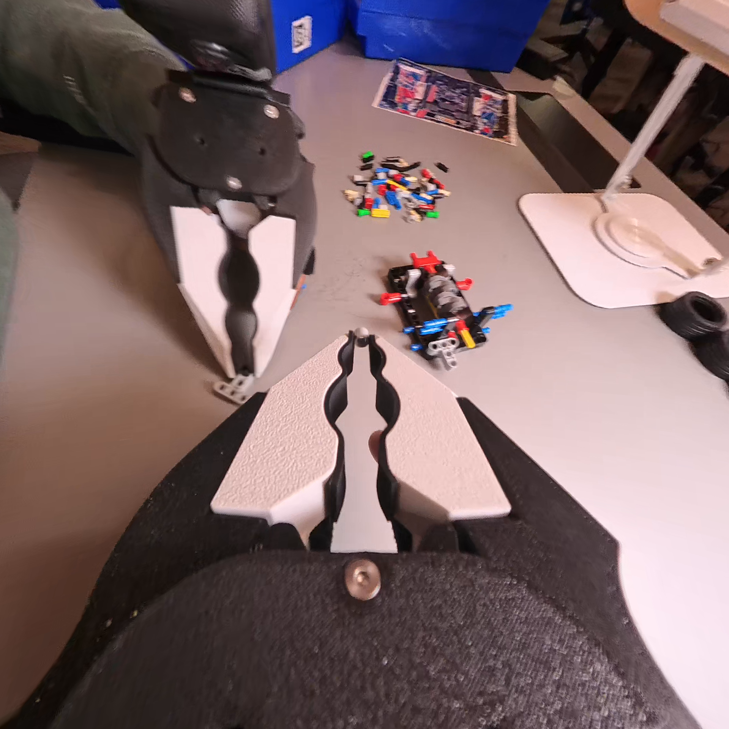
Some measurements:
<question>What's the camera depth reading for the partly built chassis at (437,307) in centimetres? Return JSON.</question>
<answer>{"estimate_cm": 23.9}</answer>
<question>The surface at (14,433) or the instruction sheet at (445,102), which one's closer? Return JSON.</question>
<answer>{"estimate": "surface at (14,433)"}</answer>
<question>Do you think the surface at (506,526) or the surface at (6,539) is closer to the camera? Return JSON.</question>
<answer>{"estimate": "surface at (506,526)"}</answer>
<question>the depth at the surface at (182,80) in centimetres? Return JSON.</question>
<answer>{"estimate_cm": 15.3}</answer>
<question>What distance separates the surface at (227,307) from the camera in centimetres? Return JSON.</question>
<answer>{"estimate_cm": 18.4}</answer>
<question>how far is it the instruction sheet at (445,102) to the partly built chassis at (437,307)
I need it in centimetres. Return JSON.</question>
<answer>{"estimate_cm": 40.7}</answer>
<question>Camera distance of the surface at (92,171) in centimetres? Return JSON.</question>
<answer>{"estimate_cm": 28.3}</answer>
